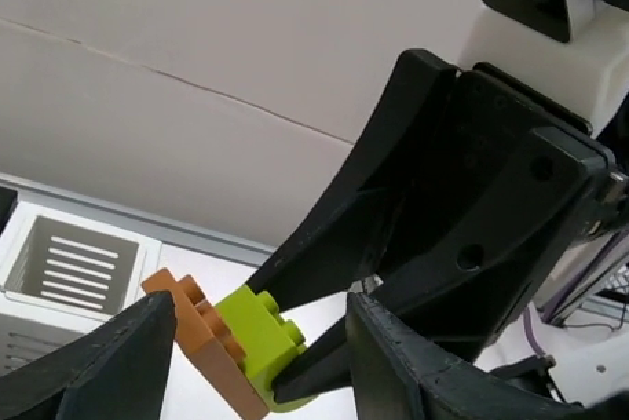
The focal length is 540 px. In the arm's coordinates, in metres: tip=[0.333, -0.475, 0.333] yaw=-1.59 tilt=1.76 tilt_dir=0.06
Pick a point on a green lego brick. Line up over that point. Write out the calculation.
Green lego brick: pixel (271, 340)
Where the gripper would land: (229, 356)
Error right in the picture ≈ 0.015 m
Error up in the picture ≈ 0.012 m
Picture right, in the arm's axes = (cos(yaw), sin(yaw)) = (cos(-1.59), sin(-1.59)) = (-0.019, -1.000)
Picture up, in the arm's axes = (-sin(yaw), cos(yaw)) = (1.000, -0.019)
Move = error right * picture right + error up * picture up = 0.015 * (-0.019, -1.000) + 0.012 * (1.000, -0.019) = (0.012, -0.015) m
Goal = tip + move = (0.333, -0.475) + (0.012, -0.015) = (0.345, -0.490) m
Length of the move = sqrt(0.012^2 + (-0.015)^2) = 0.019 m
Lined up before moving (within 0.02 m)? 0.019 < 0.02, so yes
